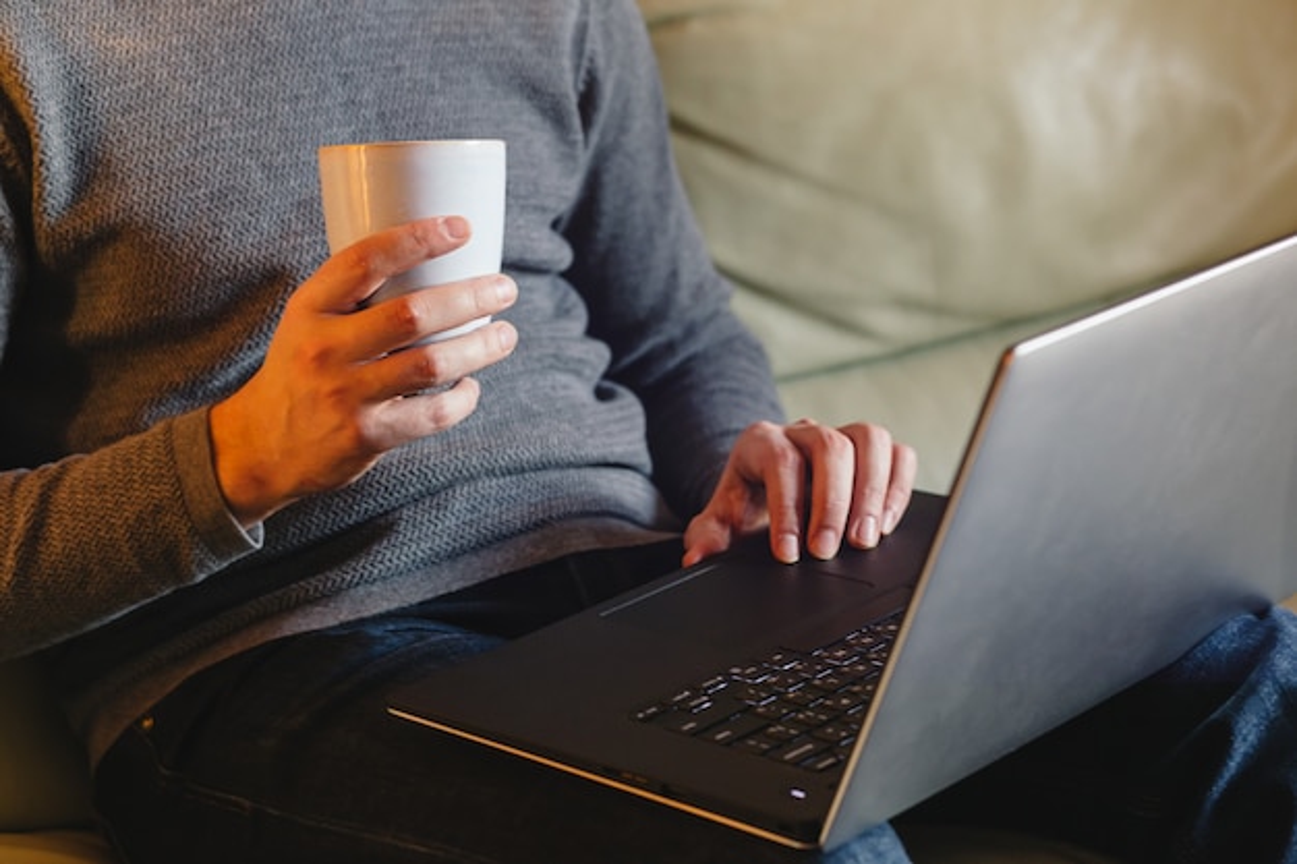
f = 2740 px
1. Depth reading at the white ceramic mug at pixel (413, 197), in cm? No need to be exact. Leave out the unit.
125
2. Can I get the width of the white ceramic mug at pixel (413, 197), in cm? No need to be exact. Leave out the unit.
9
